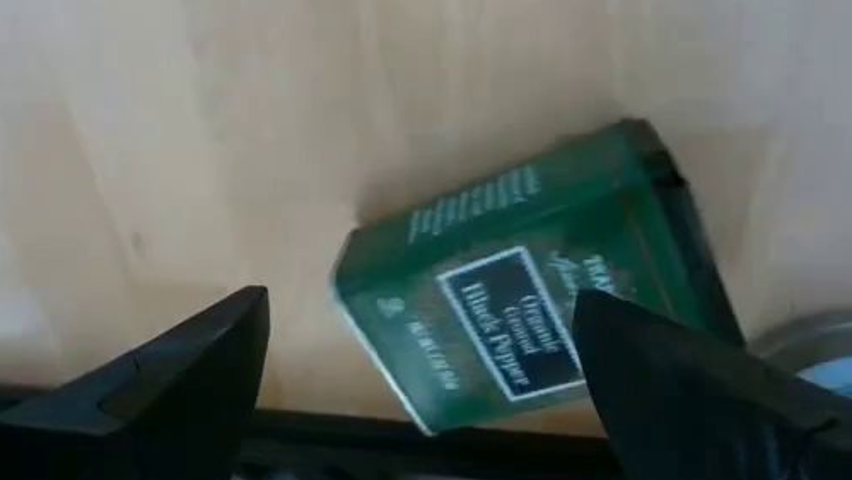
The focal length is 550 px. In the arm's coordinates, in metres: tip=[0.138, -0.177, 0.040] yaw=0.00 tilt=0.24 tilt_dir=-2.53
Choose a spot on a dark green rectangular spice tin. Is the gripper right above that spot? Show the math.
Dark green rectangular spice tin: at (530, 289)
Going straight down, the gripper lands at: (416, 259)
Offset right in the picture ≈ 0.026 m
Offset up in the picture ≈ -0.002 m
Picture right, in the arm's axes = (cos(yaw), sin(yaw)) = (cos(0.00), sin(0.00)) = (1.000, 0.000)
Picture up, in the arm's axes = (-sin(yaw), cos(yaw)) = (0.000, 1.000)
Move = offset right · picture right + offset up · picture up = 0.026 · (1.000, 0.000) + (-0.002) · (0.000, 1.000) = (0.026, -0.002) m
Target = tip + move = (0.138, -0.177) + (0.026, -0.002) = (0.164, -0.179) m
Length of the move = √(0.026² + (-0.002)²) = 0.026 m
Lined up (within 0.02 m)? 0.026 ≥ 0.02, so no
